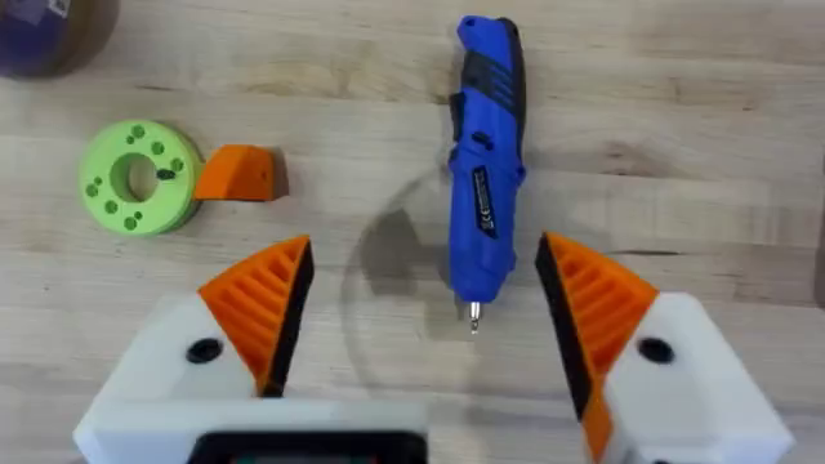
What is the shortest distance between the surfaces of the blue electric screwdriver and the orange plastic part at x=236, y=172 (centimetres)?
13.1cm
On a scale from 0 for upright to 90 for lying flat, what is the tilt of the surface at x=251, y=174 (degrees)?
1°
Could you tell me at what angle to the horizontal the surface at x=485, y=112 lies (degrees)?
10°
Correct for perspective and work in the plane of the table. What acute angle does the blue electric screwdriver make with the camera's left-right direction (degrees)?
90°
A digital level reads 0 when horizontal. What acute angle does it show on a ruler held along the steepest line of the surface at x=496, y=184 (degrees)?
17°
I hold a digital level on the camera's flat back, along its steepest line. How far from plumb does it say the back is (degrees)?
86°
